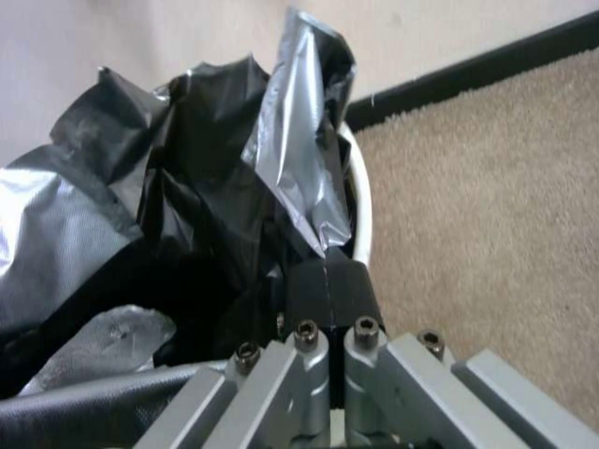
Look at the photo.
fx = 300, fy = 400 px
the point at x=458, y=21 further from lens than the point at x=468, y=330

Yes.

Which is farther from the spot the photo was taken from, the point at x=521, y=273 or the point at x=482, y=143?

The point at x=482, y=143.

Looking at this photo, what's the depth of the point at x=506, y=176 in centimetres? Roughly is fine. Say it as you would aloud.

Fifty centimetres.

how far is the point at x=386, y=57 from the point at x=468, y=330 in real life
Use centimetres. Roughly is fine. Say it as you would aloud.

Thirty-eight centimetres.

